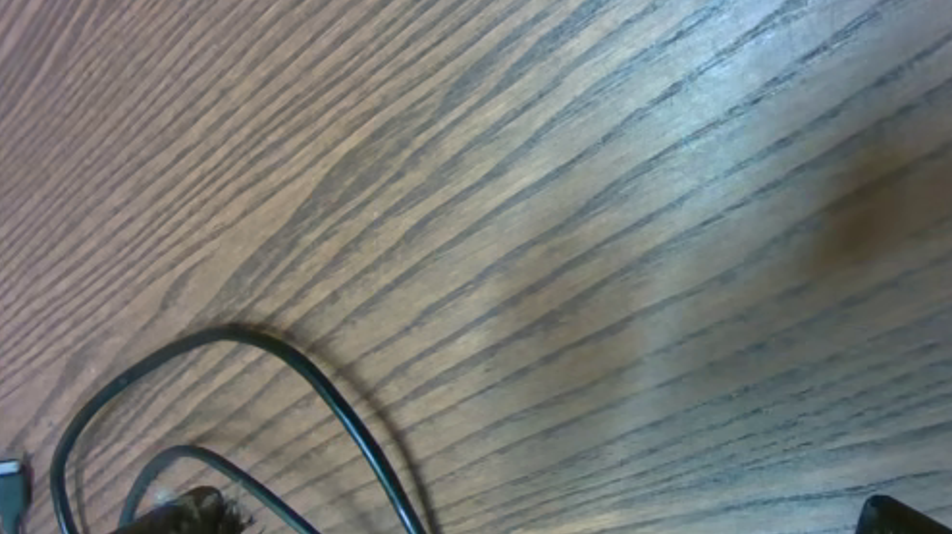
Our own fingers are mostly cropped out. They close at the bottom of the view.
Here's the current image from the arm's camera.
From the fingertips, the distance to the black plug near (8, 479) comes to 310 mm.
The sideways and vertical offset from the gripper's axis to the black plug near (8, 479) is 246 mm left and 119 mm down.
